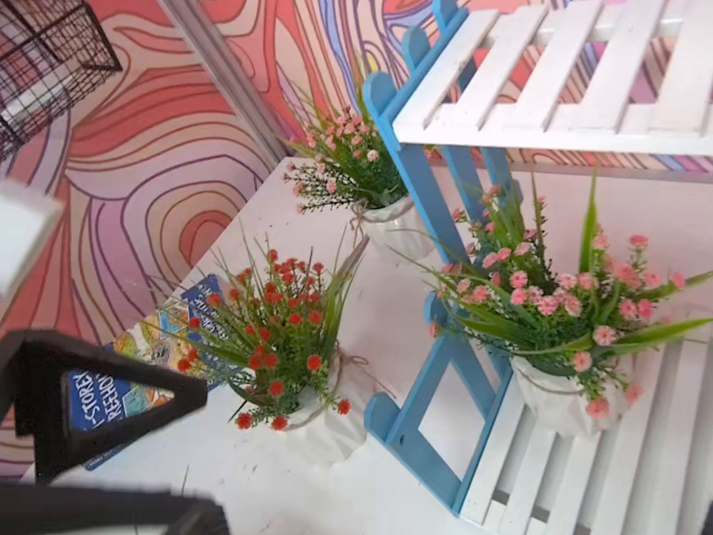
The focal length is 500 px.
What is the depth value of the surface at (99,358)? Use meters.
0.280 m
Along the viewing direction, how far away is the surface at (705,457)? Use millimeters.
318 mm
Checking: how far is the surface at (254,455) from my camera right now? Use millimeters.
542 mm
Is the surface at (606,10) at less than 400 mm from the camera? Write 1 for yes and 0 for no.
1
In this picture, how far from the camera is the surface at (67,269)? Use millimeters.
747 mm
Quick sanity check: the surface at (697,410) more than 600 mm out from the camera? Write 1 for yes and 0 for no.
0
